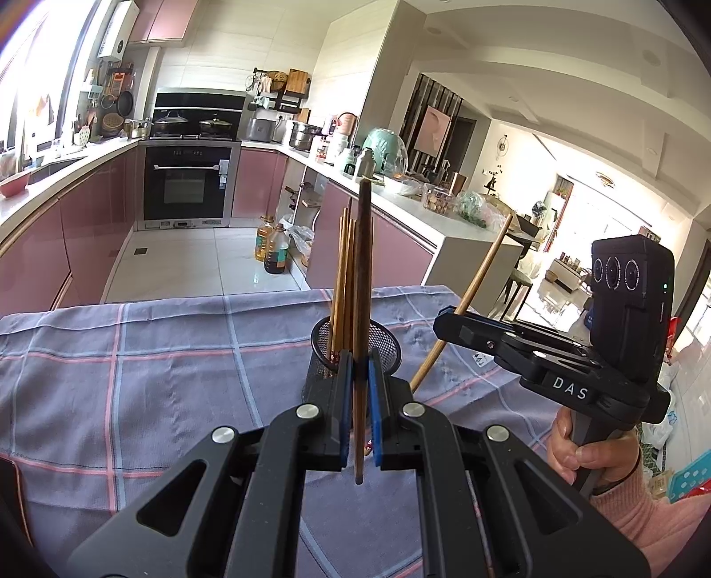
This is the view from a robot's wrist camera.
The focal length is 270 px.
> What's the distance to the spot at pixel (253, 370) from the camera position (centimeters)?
30 cm.
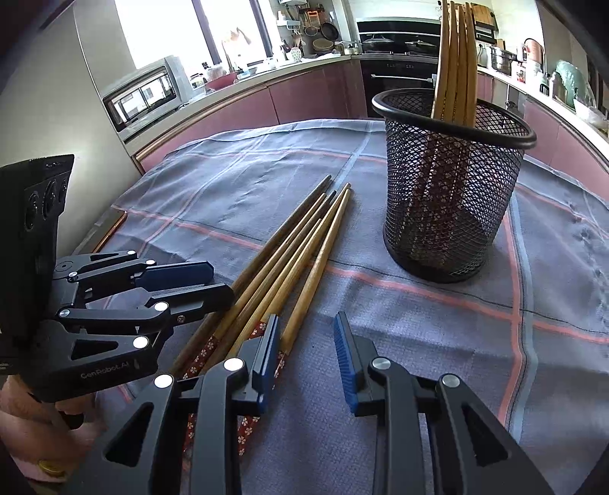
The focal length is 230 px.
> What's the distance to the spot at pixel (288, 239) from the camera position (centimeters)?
17 cm.
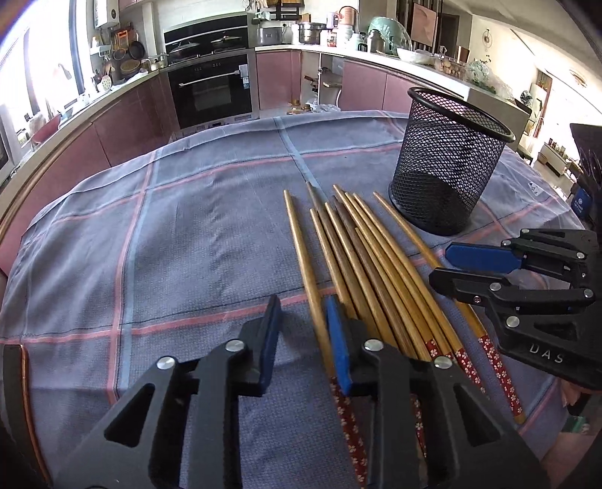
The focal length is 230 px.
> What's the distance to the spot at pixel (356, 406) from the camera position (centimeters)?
9 cm.
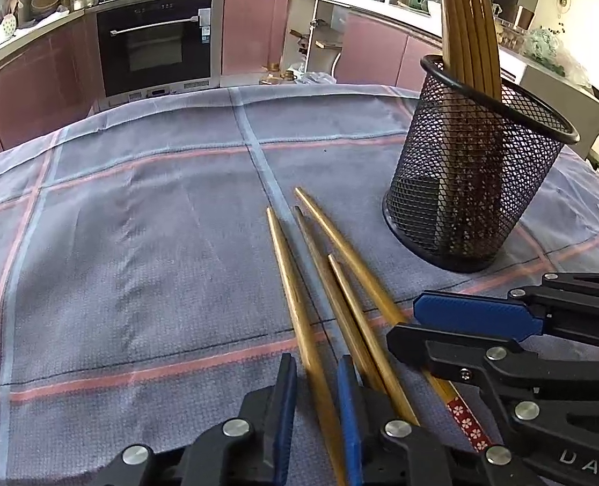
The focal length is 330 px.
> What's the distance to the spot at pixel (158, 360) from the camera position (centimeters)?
12 cm.
